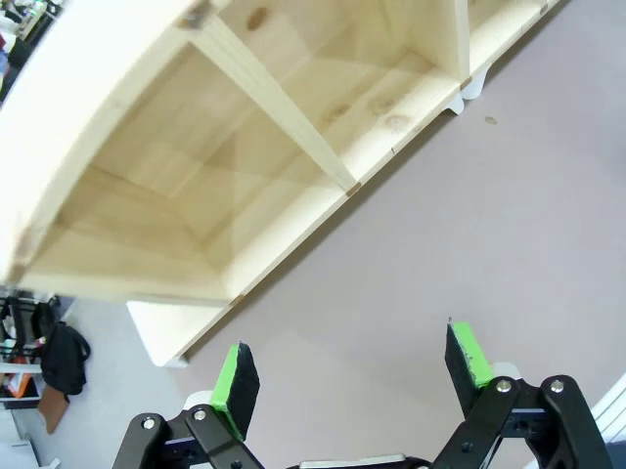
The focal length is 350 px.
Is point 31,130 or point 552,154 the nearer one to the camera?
point 31,130

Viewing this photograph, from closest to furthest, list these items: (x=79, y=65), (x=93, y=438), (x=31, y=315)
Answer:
(x=79, y=65) → (x=93, y=438) → (x=31, y=315)

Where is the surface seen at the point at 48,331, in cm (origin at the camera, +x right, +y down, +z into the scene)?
(-167.3, 58.1, 174.8)

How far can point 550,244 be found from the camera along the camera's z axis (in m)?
0.350

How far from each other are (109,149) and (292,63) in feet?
0.829

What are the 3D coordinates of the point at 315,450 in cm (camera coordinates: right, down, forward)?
(0.3, 27.9, 41.2)

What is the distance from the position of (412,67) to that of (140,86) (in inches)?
12.91

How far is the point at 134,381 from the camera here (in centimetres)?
156.8

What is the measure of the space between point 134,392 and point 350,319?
164.6 cm

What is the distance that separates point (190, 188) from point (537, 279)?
0.458m

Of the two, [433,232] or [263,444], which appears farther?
[263,444]

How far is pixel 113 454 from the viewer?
1.554m

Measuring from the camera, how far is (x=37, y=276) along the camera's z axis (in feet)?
0.626

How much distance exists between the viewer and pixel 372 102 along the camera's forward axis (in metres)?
0.388

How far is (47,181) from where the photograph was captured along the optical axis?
0.156 meters

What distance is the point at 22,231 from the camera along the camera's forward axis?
0.161 meters

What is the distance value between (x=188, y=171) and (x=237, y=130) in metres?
0.087

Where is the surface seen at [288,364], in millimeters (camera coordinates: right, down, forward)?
(-33, 165, 447)

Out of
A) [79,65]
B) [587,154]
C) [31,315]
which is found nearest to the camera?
[79,65]

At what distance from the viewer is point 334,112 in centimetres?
40.4

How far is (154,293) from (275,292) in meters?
0.197

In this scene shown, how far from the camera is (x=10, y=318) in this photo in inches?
62.75

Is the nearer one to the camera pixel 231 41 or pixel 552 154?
pixel 231 41
